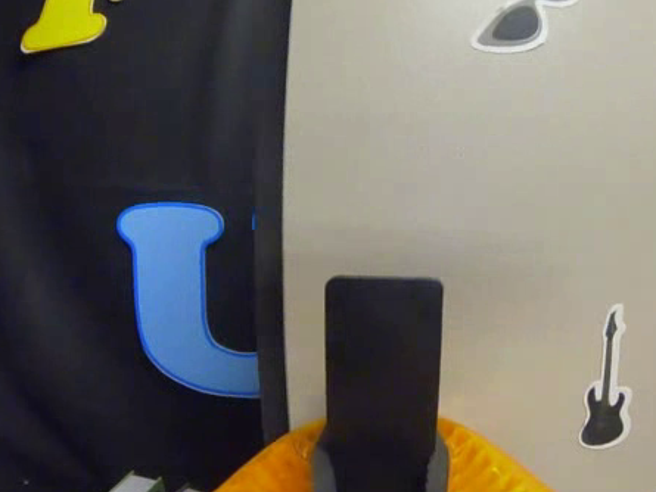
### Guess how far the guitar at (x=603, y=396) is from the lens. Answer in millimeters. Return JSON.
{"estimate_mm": 138}

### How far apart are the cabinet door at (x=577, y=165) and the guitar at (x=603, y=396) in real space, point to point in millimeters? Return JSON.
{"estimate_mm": 91}

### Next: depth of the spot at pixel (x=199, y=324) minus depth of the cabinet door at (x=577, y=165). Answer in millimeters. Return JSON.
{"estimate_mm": 482}

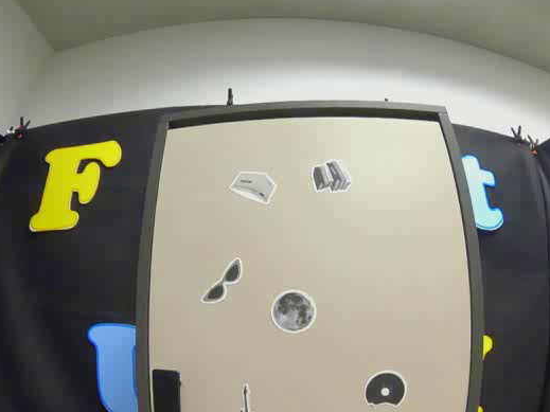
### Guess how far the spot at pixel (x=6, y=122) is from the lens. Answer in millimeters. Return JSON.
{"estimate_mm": 1284}

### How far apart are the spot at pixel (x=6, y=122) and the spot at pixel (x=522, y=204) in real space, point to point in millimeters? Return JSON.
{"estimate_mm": 2144}

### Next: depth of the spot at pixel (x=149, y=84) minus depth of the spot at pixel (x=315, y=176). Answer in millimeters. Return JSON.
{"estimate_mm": 956}

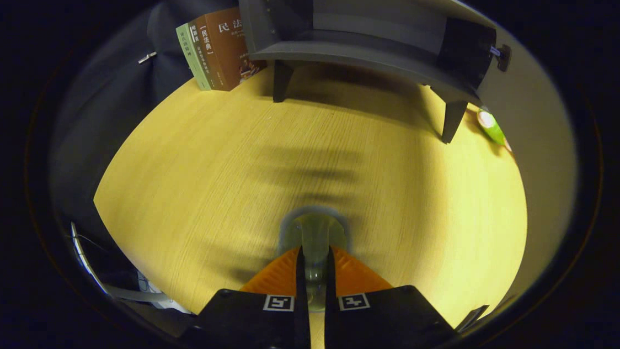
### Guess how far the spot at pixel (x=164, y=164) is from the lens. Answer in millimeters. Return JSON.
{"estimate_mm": 259}

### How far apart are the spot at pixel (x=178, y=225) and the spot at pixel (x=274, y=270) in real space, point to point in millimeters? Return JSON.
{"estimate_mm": 194}

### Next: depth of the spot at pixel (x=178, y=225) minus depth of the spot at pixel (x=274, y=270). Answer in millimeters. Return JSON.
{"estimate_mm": 99}

